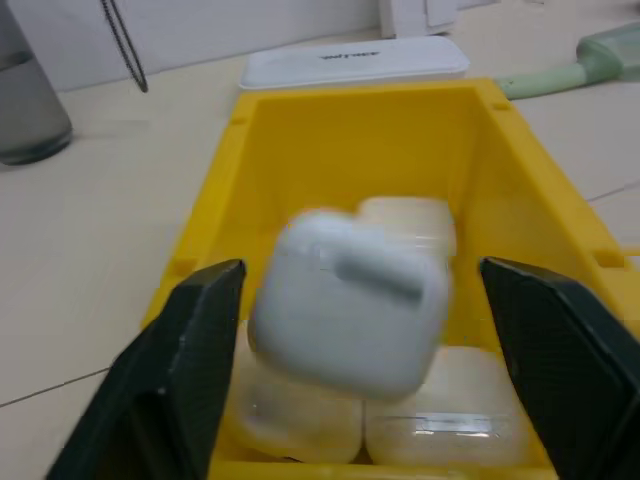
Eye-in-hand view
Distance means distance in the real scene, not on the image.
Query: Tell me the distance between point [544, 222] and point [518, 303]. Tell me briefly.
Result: About 5.6 cm, straight-line.
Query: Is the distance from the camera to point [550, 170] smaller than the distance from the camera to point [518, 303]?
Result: No.
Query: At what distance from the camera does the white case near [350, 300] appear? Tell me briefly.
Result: About 9.0 cm.
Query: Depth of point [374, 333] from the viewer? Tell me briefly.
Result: Roughly 8.9 cm.
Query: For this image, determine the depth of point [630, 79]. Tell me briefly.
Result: Estimated at 34.5 cm.
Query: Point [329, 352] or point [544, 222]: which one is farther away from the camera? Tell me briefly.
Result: Point [544, 222] sits farther back.
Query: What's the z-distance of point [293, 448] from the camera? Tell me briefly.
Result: 12.0 cm, roughly.
